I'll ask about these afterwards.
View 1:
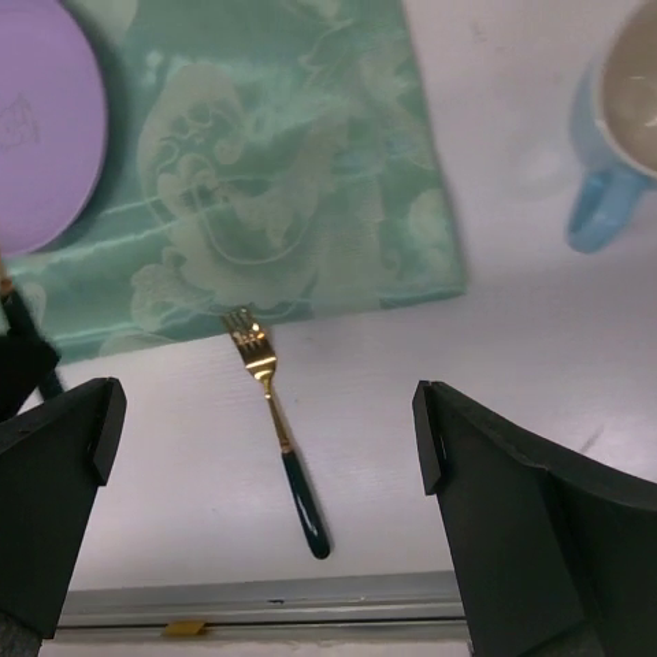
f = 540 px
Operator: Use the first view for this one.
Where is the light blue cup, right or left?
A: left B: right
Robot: B
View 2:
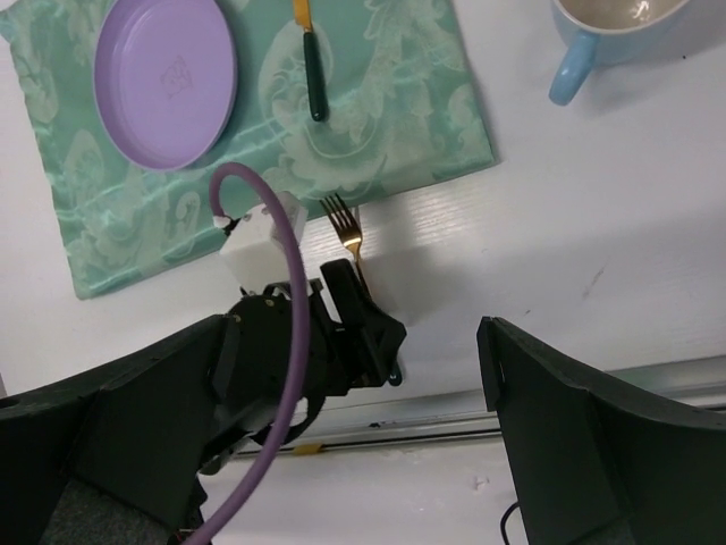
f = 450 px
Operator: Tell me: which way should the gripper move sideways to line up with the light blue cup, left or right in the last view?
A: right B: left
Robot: A
